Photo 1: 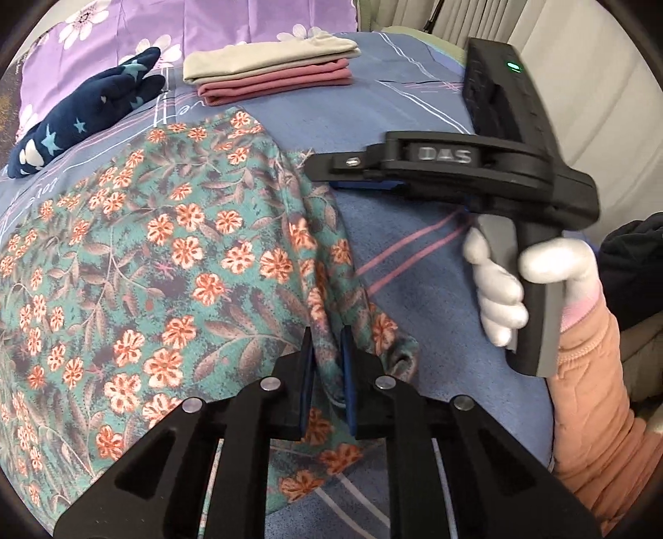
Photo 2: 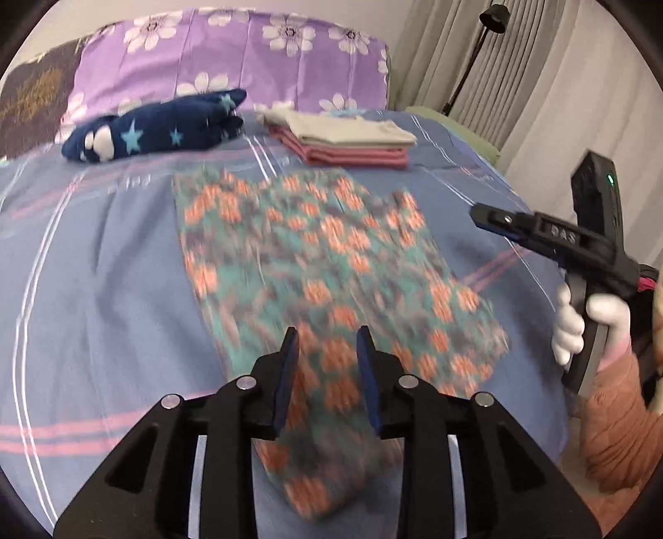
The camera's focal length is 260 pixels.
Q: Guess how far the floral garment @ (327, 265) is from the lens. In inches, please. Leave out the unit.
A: 7.8
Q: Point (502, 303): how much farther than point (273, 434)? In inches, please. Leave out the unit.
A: 7.4
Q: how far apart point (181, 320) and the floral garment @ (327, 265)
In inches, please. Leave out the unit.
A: 4.5
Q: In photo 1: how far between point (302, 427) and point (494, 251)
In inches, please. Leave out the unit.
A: 5.4
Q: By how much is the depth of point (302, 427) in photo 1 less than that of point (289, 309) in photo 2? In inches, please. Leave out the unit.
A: 3.7
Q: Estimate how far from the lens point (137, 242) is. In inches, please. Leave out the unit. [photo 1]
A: 5.3
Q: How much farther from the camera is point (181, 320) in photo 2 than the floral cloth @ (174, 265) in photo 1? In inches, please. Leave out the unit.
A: 0.9
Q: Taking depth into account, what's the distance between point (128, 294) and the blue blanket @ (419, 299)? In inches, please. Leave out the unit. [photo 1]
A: 6.9
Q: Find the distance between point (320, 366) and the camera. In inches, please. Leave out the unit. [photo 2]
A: 5.5
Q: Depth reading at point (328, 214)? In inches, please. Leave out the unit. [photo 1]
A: 6.2
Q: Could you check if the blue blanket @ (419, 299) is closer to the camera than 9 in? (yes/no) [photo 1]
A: Yes
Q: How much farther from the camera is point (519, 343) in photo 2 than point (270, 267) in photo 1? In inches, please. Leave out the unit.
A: 3.3
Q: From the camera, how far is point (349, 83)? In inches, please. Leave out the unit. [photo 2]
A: 37.2
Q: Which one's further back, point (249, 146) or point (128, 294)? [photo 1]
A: point (249, 146)
